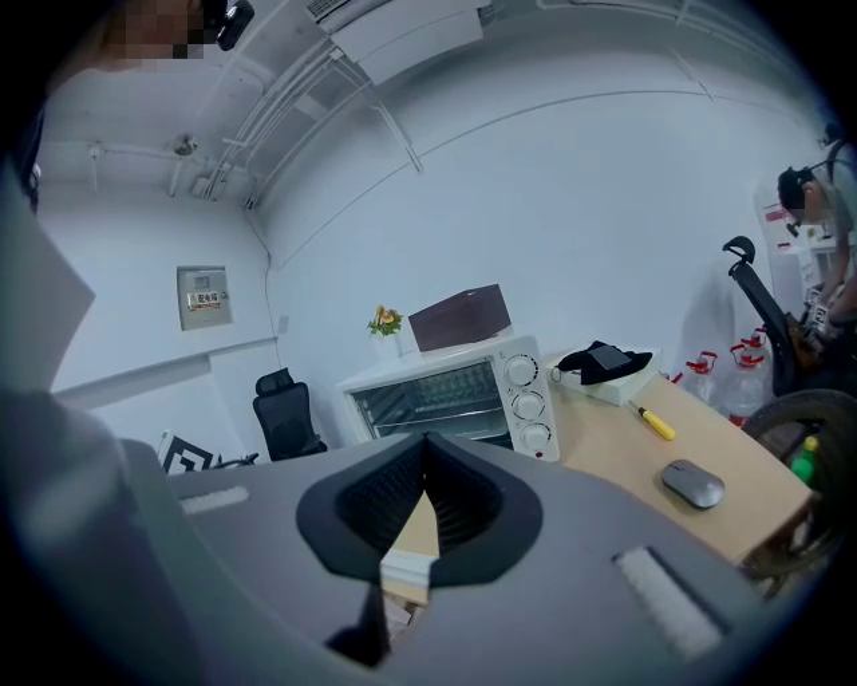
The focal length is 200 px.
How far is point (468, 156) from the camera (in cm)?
94.9
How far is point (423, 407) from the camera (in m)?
0.621
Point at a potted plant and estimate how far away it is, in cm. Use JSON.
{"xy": [384, 327], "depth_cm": 55.6}
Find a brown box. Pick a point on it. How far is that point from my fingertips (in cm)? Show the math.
Where the fingertips would meet: pixel (417, 431), depth ≈ 10.7 cm
Brown box: pixel (472, 315), depth ≈ 36.5 cm
Forward = object depth − fingertip depth = 36.5 − 10.7 = 25.8 cm
Right of the fingertips ≈ 8.3 cm
Down from the fingertips ≈ -9.0 cm
Distance = √(forward² + right² + down²) = √(25.8² + 8.3² + (-9.0)²) = 28.6 cm
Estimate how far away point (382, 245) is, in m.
1.231
